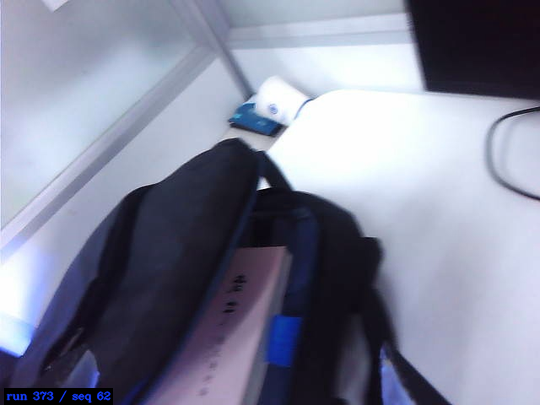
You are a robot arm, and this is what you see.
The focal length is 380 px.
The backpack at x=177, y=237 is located 0.23 m from the end effector's fingertips.
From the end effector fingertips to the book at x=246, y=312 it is 0.27 m.
